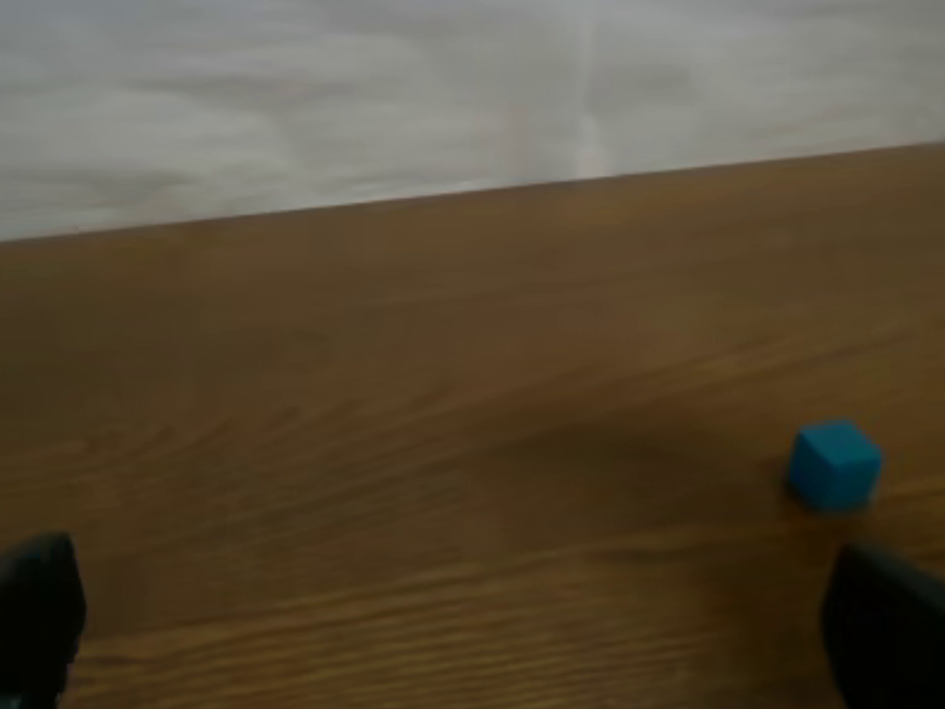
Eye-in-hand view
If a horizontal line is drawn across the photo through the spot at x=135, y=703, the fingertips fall above it.
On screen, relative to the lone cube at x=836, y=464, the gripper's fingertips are lower.
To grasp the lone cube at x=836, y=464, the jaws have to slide right.
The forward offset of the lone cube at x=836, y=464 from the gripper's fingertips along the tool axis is 20 centimetres.
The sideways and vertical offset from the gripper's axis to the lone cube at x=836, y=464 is 15 centimetres right and 13 centimetres down.
